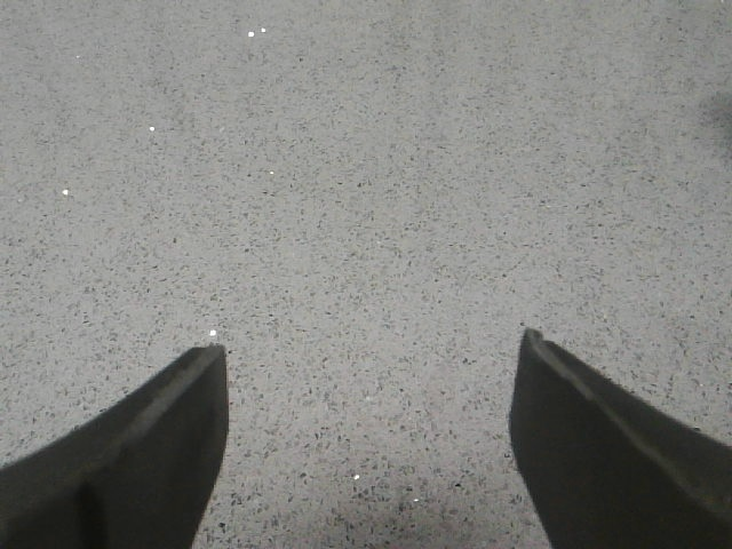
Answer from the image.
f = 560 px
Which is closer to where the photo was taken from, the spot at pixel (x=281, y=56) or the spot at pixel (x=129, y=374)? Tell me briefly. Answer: The spot at pixel (x=129, y=374), by the look of it.
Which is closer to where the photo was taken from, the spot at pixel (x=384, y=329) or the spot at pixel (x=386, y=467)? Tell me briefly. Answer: The spot at pixel (x=386, y=467), by the look of it.
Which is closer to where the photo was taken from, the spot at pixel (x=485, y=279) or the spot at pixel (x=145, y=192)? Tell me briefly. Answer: The spot at pixel (x=485, y=279), by the look of it.
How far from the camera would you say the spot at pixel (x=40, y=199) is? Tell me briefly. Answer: It's roughly 38.9 cm from the lens.
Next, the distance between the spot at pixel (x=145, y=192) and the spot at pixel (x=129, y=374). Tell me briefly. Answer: 13.6 cm
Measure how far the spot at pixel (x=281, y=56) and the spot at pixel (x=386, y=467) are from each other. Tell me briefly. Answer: I'd say 34.3 cm.
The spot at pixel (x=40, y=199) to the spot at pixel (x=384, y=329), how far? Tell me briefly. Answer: Roughly 25.7 cm in a straight line.
